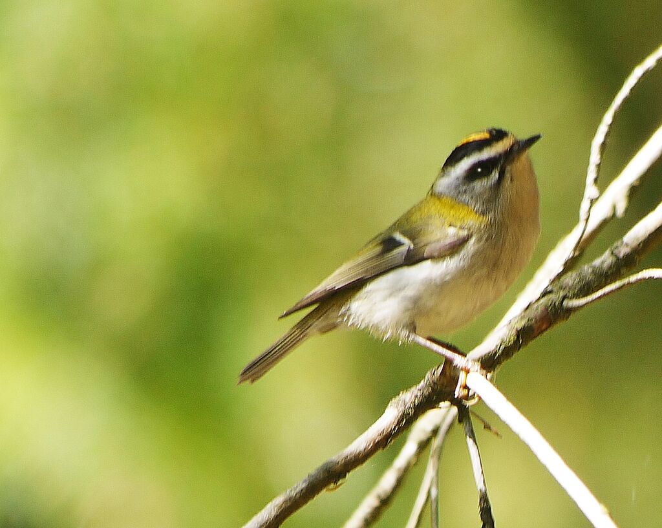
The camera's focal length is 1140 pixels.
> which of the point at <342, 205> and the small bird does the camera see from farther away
The point at <342, 205>
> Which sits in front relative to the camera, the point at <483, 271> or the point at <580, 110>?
The point at <483, 271>
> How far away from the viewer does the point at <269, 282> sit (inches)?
Around 13.0 inches
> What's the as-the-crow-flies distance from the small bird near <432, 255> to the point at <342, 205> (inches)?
Around 3.2 inches
